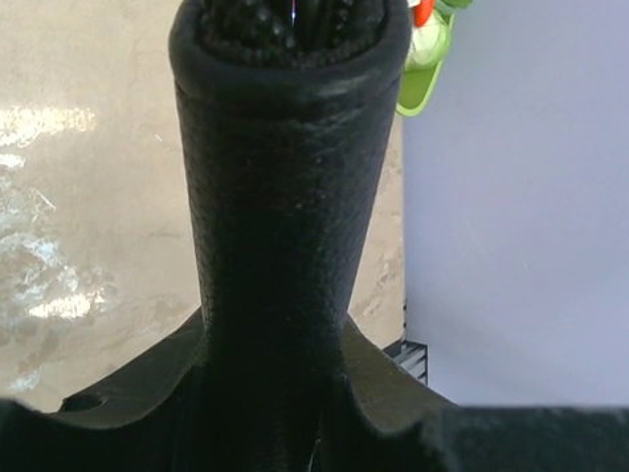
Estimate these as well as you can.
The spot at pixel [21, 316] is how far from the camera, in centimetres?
Roughly 39.1 cm

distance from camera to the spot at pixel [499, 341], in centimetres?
Roughly 79.4 cm

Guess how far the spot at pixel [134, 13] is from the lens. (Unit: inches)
Roughly 17.1 in

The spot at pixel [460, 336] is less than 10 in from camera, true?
No

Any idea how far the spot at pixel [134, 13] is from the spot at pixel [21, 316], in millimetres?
Roughly 266 mm

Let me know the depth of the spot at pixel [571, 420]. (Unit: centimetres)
Roughly 3.4 cm

